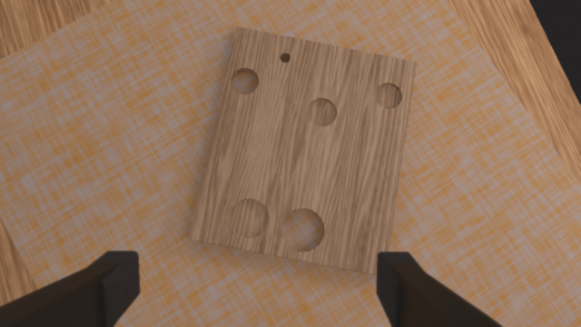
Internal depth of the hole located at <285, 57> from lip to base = 9 millimetres
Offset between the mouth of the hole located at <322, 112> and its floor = 6 millimetres
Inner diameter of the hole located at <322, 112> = 26 millimetres
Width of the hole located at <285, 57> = 9 millimetres
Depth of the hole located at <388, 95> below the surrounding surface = 4 millimetres
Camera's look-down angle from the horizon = 80°
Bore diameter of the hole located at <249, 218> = 32 millimetres
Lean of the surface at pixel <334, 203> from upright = 90°
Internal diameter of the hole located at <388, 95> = 24 millimetres
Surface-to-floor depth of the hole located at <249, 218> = 4 millimetres
